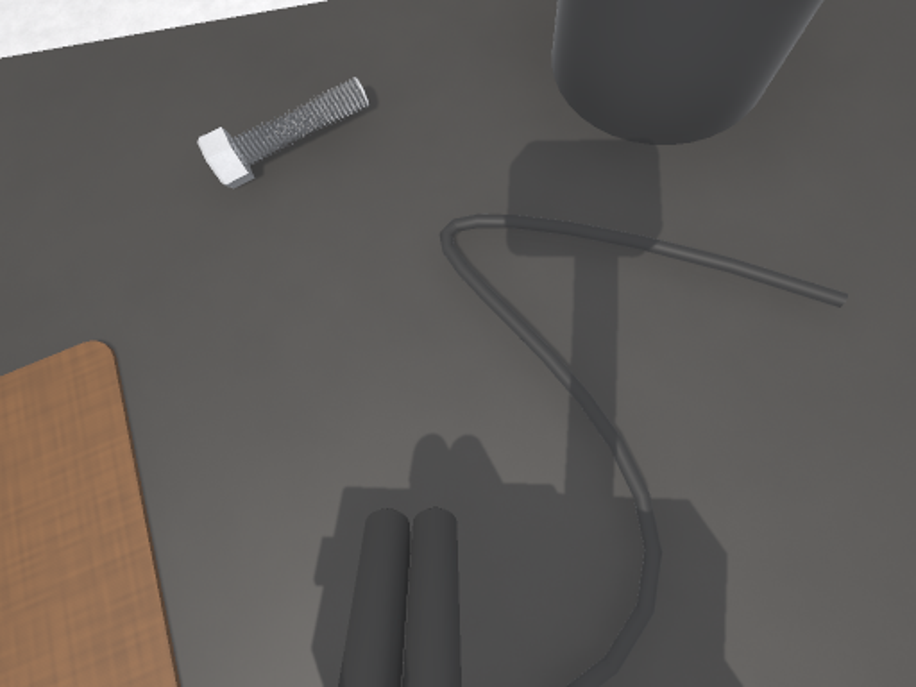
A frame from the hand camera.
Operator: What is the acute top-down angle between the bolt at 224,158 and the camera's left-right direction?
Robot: 29 degrees.
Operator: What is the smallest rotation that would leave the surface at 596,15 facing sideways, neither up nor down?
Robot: 0 degrees.
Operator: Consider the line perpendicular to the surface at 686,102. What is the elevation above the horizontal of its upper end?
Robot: 0 degrees.
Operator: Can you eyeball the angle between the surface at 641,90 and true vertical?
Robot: 0 degrees.
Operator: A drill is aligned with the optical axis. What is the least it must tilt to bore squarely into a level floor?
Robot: 18 degrees.
